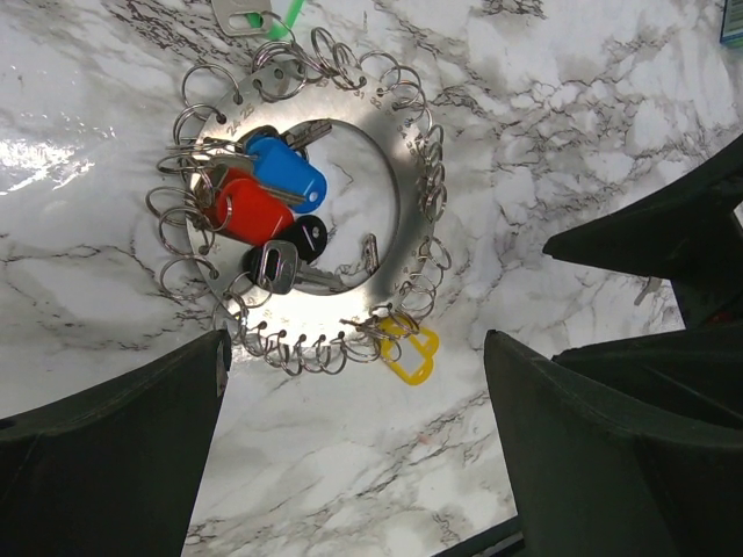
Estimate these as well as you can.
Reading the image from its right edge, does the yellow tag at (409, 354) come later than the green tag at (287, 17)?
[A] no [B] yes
A

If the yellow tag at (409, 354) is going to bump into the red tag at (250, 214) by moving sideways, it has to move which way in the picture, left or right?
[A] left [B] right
A

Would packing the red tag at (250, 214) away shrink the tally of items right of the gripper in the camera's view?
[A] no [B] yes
A

